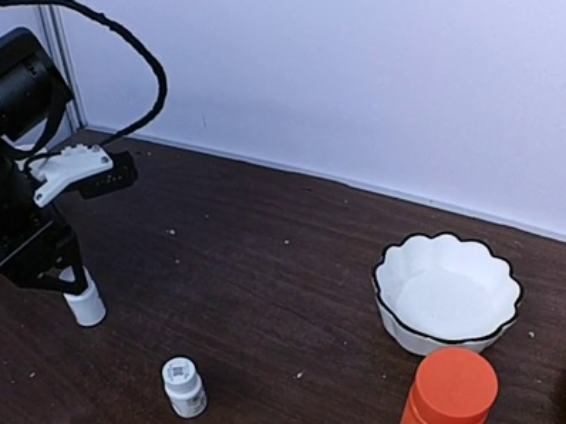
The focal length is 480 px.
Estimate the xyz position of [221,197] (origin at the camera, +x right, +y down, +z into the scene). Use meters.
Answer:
(-0.080, -0.019, 0.623)

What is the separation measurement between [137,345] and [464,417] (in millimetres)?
304

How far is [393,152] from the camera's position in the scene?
60.3cm

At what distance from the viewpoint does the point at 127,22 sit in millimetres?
694

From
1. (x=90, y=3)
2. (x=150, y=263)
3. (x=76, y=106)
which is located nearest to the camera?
(x=150, y=263)

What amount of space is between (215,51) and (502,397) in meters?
0.555

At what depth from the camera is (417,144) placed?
0.580 meters

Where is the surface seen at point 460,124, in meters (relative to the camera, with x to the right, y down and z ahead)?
(0.209, -0.103, 0.539)

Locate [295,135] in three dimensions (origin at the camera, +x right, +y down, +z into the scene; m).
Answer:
(0.017, -0.105, 0.662)

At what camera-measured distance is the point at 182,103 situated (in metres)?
0.728

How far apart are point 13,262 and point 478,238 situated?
1.570 feet

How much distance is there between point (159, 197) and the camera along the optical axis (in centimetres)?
63.1

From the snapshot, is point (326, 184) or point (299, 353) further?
point (326, 184)

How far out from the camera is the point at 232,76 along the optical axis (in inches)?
25.91

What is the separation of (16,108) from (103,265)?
26.7 cm

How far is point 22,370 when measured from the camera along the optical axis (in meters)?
0.401

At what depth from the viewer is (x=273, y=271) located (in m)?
0.506

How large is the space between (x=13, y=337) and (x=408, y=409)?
0.392 metres

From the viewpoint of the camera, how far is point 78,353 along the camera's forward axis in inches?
16.54

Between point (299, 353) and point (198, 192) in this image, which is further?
point (198, 192)

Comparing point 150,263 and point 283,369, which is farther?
point 150,263

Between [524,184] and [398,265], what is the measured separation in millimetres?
213

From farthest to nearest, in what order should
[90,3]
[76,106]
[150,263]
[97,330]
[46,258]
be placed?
[76,106] > [90,3] > [150,263] > [97,330] > [46,258]
